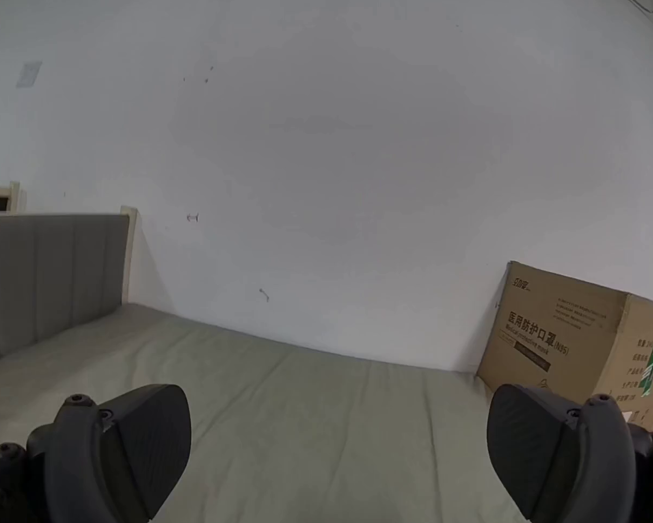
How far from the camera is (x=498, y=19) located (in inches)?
37.48

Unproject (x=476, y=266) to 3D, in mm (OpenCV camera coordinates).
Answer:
(587, 22, 1111)

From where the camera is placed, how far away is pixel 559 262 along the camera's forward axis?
3.579ft

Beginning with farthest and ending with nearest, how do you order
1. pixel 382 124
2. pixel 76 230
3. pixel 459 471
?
pixel 382 124 → pixel 76 230 → pixel 459 471

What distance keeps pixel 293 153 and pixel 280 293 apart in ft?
1.695

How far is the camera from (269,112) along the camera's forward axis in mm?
1045

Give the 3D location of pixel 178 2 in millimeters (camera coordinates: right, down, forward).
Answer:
(-698, -1173, 969)

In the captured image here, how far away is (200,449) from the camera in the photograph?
0.499 m

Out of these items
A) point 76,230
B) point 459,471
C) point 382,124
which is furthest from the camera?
point 382,124

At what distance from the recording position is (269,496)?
43.0cm

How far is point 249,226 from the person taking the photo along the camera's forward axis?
3.615ft

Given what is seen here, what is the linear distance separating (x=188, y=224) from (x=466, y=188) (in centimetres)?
107.7

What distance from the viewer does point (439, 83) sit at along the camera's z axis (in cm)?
101.6

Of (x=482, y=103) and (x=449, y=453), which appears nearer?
(x=449, y=453)

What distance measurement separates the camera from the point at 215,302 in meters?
1.144

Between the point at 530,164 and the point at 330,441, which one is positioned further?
the point at 530,164

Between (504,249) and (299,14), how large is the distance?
1.273m

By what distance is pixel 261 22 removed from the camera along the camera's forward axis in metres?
0.990

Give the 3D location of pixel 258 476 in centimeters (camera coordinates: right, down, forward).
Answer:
(-12.8, 39.8, 47.3)

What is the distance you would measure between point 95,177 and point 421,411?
155.2 cm

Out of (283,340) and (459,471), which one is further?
(283,340)

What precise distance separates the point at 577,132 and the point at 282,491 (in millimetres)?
1672

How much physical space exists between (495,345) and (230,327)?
105.4 cm
